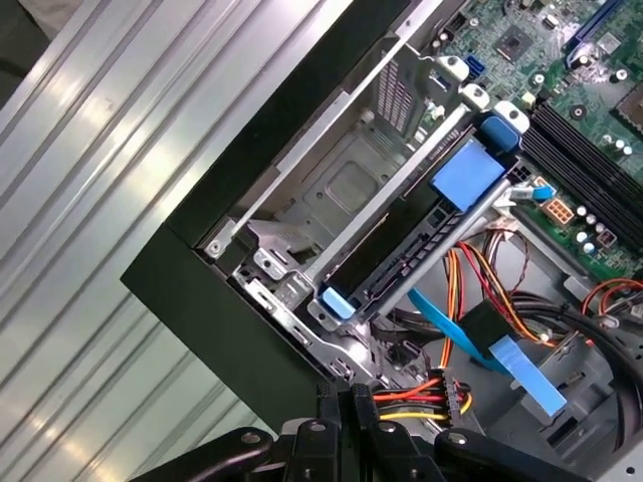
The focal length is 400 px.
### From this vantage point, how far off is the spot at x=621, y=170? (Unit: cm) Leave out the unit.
29.2

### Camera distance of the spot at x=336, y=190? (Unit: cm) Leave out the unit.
33.9

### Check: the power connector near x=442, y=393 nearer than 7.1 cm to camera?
no

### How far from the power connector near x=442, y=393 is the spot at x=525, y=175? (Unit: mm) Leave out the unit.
203

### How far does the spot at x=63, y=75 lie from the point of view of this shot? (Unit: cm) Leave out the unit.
36.6

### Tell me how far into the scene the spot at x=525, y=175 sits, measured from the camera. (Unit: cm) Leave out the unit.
29.6

